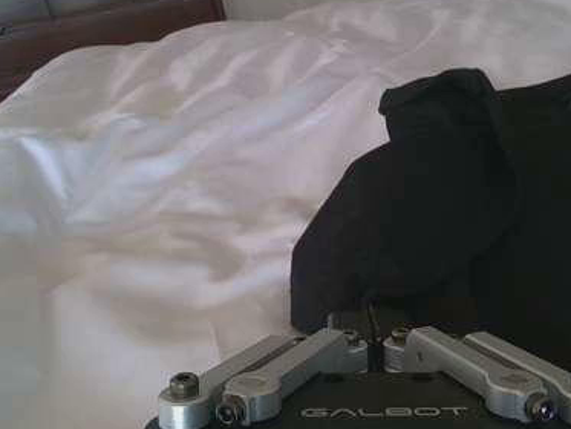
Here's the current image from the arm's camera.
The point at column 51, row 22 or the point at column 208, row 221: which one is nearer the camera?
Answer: point at column 208, row 221
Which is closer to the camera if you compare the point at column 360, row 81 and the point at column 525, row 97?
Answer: point at column 525, row 97
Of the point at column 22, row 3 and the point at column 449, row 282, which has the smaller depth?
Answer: point at column 449, row 282
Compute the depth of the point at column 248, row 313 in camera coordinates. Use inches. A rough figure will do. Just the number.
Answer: 11
